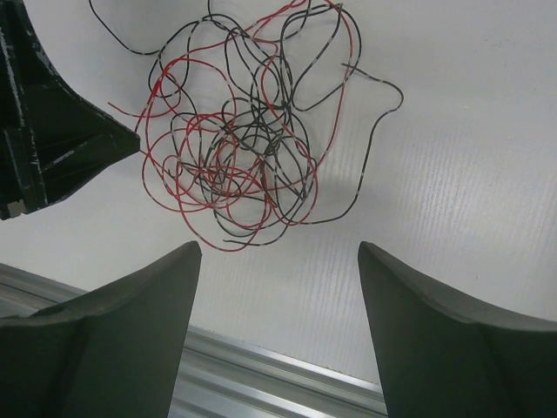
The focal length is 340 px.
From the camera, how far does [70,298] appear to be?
1.140 feet

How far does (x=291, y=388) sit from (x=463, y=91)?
0.893ft

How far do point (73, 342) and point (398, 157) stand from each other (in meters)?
0.234

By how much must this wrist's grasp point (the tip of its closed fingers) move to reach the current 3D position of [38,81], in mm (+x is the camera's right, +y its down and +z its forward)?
(-107, -77, 2)

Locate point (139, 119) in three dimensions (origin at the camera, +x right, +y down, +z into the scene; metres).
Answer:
(-0.124, -0.083, 0.299)

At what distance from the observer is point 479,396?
2.50 inches

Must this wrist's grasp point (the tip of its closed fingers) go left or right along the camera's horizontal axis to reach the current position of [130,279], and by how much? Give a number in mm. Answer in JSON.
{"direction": "left", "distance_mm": 43}

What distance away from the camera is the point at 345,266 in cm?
26.9

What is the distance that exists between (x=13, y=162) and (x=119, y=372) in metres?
0.124

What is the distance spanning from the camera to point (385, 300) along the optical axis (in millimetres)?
111

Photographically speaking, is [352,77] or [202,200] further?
[202,200]

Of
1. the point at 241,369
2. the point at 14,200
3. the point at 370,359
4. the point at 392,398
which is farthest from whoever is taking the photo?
the point at 241,369

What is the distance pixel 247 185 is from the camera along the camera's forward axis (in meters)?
0.281

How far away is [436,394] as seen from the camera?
0.076m

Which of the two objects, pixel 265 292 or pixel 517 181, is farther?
pixel 265 292

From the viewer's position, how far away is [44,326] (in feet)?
0.197

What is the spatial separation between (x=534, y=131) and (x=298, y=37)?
17.8 centimetres

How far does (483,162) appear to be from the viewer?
0.235m

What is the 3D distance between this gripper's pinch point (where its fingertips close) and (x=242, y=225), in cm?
14.1

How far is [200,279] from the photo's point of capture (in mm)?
304

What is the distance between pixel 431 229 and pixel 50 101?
24.7cm

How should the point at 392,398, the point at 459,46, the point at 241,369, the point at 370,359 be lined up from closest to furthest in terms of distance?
the point at 392,398, the point at 459,46, the point at 370,359, the point at 241,369

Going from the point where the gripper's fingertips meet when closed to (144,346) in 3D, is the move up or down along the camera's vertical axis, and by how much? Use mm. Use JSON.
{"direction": "down", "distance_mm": 19}

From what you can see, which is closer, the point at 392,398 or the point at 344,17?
the point at 392,398

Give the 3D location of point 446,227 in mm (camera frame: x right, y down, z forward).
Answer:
(122, 10, 246)

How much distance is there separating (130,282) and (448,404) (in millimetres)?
86

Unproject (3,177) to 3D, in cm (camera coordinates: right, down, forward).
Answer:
(-12.8, -1.7, 15.7)
